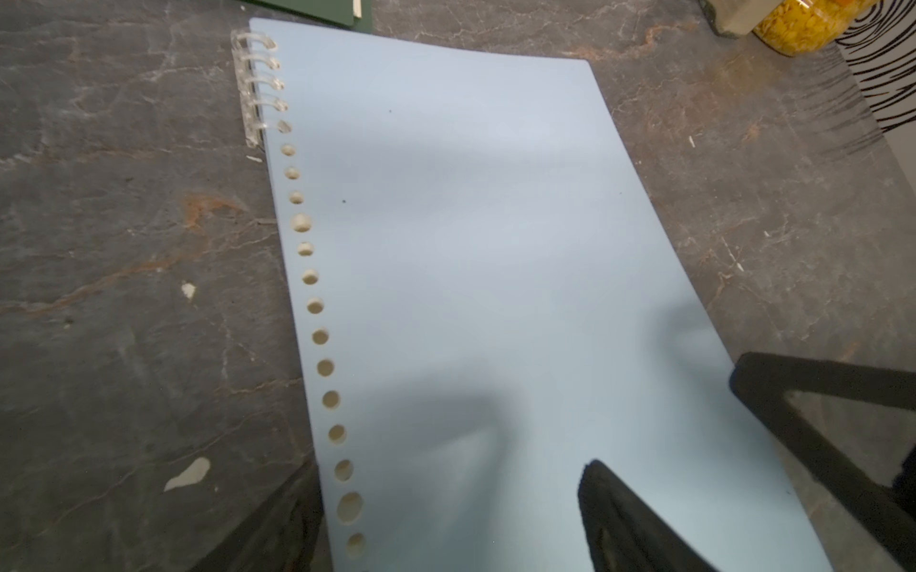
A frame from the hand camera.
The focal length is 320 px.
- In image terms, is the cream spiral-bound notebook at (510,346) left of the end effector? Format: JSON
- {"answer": false}
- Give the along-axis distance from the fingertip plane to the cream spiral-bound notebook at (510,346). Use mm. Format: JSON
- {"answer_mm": 41}
